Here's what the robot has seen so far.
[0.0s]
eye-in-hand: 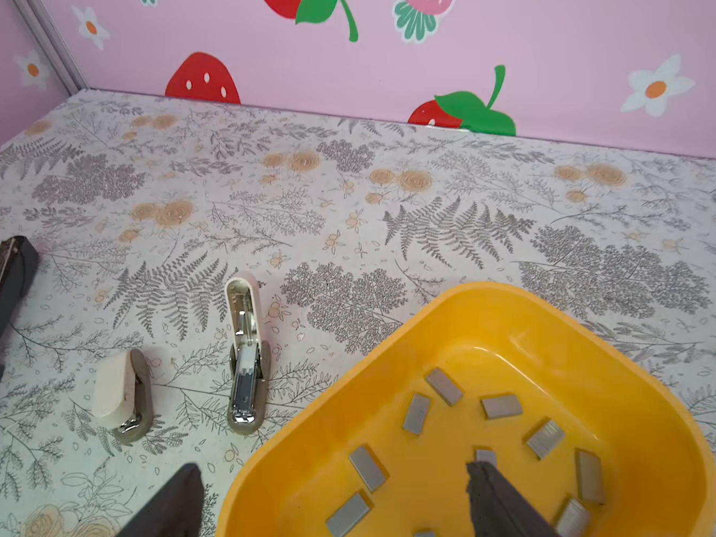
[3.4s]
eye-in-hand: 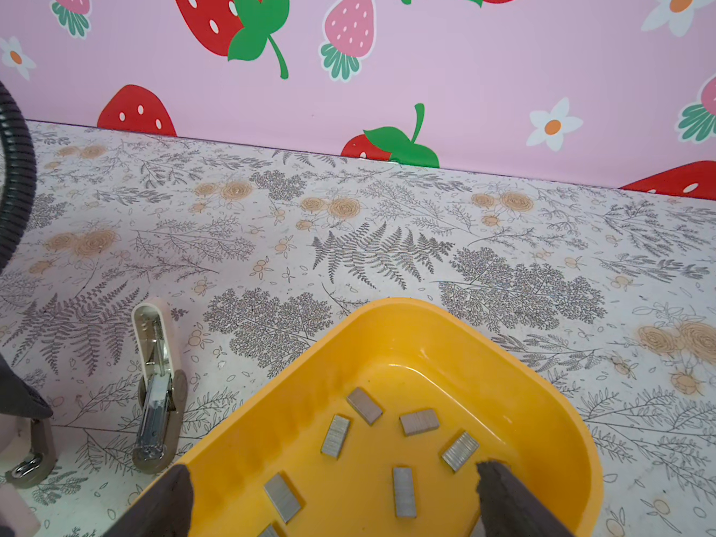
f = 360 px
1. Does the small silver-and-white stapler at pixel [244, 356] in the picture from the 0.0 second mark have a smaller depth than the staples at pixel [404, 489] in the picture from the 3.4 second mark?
no
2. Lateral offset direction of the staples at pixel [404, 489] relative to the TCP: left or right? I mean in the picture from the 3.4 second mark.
right
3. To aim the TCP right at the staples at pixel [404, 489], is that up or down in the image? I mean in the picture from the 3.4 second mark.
down
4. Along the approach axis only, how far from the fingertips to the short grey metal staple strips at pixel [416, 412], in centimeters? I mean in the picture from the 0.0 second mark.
approximately 13.3 centimeters
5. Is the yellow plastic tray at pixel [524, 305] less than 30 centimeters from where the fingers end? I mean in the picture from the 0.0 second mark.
yes
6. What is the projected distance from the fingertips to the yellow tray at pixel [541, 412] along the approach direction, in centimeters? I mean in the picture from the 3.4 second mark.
approximately 10.0 centimeters
